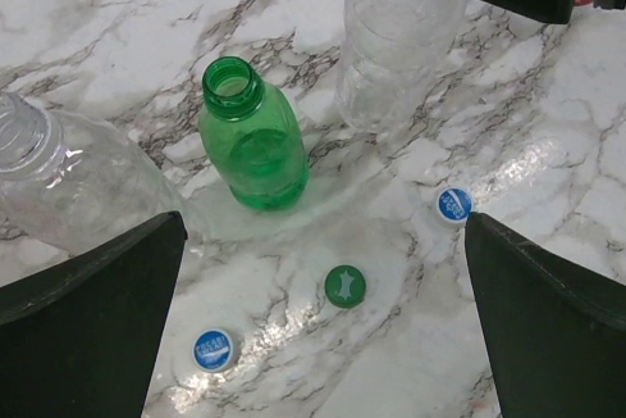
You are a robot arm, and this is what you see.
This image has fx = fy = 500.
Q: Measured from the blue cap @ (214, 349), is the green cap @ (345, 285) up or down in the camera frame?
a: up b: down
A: a
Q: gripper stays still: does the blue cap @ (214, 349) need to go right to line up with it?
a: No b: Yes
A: b
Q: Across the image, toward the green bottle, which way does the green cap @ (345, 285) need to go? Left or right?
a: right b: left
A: b
